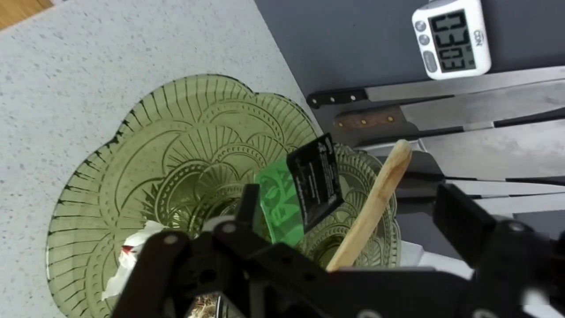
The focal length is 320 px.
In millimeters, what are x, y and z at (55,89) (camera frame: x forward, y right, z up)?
(321, -227, 70)

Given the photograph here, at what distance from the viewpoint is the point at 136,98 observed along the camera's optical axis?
369 millimetres

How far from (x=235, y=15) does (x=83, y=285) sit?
37.0 centimetres

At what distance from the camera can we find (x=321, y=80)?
494 mm

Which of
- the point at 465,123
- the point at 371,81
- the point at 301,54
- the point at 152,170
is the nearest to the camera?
the point at 152,170

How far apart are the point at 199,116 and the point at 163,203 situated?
0.085 m

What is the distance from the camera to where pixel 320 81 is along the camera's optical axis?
0.497m

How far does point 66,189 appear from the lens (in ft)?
0.749

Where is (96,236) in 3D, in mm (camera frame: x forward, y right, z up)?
(250, -145, -59)

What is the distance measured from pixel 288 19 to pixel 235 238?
0.411 m

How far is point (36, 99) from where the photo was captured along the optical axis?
31.1cm

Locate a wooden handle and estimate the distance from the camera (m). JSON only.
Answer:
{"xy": [371, 206], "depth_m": 0.266}

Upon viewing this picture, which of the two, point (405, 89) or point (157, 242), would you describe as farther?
point (405, 89)

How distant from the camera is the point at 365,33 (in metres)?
0.396

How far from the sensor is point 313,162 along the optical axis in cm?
22.4

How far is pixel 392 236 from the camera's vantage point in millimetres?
317

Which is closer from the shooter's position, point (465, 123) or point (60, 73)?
point (60, 73)

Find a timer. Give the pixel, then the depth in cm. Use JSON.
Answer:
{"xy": [453, 39], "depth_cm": 31.7}

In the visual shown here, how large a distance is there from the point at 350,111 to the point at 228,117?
0.742ft
